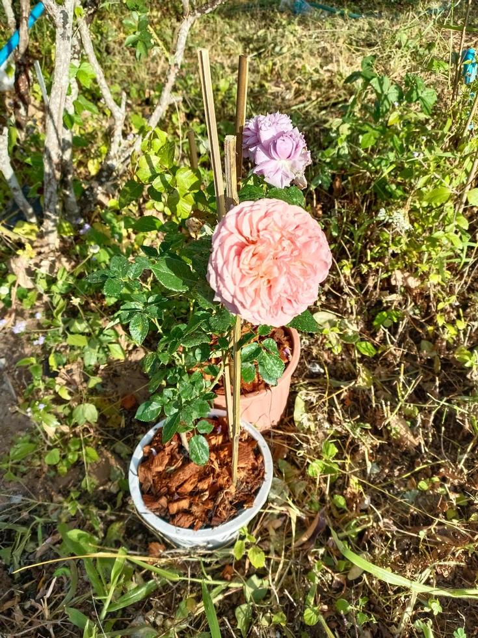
Question: For my lab report, what is the width of the pink rose at (268, 262)? Reply in plain English.
Answer: That'd be about 11.9 centimetres.

Question: how wide would u say the white plastic pot at (205, 533) is
Reply in plain English.
Answer: I'd put it at 20.8 centimetres.

Question: Need the closer of the white plastic pot at (205, 533) and the pink rose at (268, 262) to the camera. Reply in plain English.
Answer: The pink rose is the nearer one.

